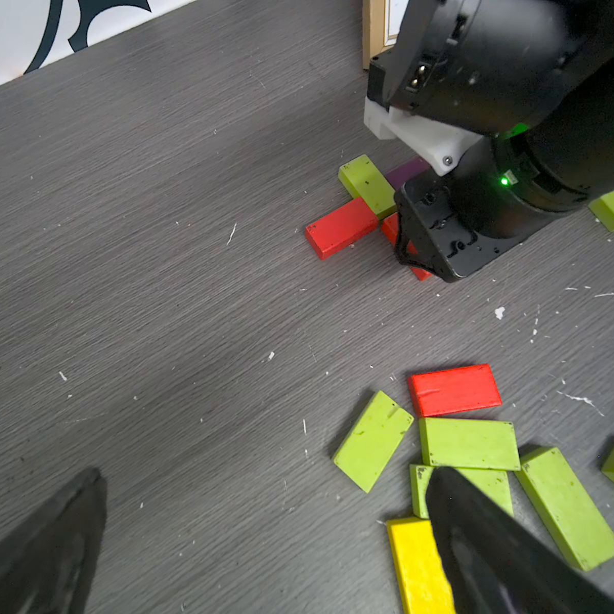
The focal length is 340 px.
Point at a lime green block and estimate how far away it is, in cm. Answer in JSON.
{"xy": [362, 457], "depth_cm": 23.7}
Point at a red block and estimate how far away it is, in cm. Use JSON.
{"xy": [454, 391], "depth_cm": 24.9}
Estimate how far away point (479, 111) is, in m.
0.13
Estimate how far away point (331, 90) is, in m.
0.39
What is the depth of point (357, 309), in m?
0.29
